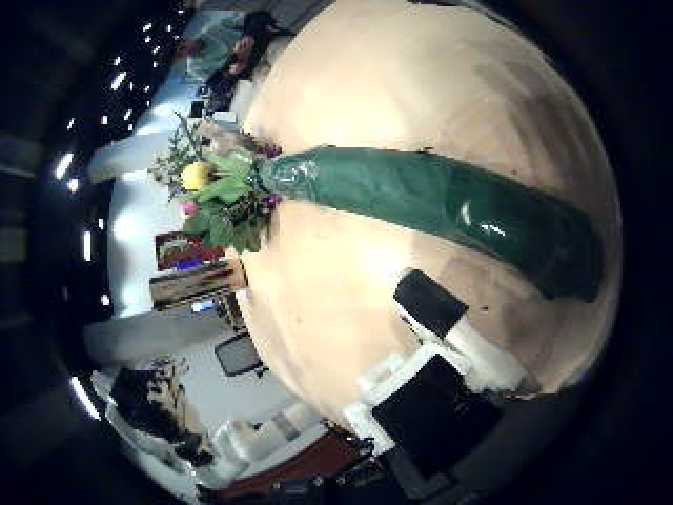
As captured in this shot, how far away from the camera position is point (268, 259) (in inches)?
11.13

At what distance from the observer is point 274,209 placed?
232 mm

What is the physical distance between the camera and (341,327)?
0.169 m

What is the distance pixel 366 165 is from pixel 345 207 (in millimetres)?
26

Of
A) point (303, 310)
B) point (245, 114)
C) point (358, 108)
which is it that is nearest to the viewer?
point (358, 108)

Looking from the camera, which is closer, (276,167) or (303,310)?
(276,167)

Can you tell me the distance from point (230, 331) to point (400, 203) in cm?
283.9

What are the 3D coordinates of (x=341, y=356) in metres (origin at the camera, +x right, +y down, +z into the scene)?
(0.013, 0.138, 0.180)

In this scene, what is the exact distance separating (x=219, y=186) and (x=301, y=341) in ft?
0.871

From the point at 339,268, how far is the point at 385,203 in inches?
3.83

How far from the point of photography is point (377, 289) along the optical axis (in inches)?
5.06

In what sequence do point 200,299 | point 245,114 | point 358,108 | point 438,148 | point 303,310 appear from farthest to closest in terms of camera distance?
point 245,114 → point 200,299 → point 303,310 → point 358,108 → point 438,148

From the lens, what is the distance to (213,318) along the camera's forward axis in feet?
6.383

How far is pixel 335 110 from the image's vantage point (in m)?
0.122

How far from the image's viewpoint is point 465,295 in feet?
0.261

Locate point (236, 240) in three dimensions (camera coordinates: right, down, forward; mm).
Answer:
(-129, -11, 196)

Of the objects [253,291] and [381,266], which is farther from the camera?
[253,291]

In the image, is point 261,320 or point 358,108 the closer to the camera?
point 358,108

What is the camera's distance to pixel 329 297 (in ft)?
0.576

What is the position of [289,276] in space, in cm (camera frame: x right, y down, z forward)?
(-6.4, 4.2, 23.5)

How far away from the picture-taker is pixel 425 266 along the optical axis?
97 mm

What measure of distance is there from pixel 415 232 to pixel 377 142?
7.4cm

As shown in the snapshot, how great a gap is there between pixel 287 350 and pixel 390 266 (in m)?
0.338
